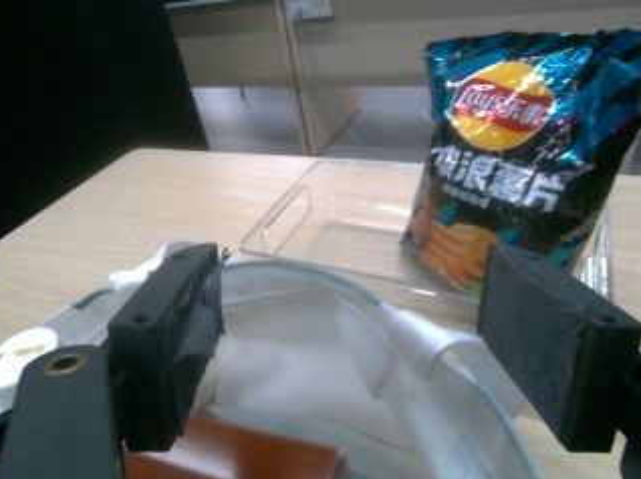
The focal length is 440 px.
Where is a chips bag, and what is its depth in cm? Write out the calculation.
Location: (519, 151)
Endpoints: (429, 146), (617, 167)
Size in pixels = √((617 - 429)² + (167 - 146)²) = 189 px
Physical size ≈ 11.6 cm
Depth = focal length · physical size / size in pixels = 440 · 11.6 / 189 = 27.0 cm
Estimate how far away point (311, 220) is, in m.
0.504
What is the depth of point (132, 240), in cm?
53.4
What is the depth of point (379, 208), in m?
0.501
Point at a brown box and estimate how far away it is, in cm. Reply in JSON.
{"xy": [236, 457], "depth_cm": 21.8}
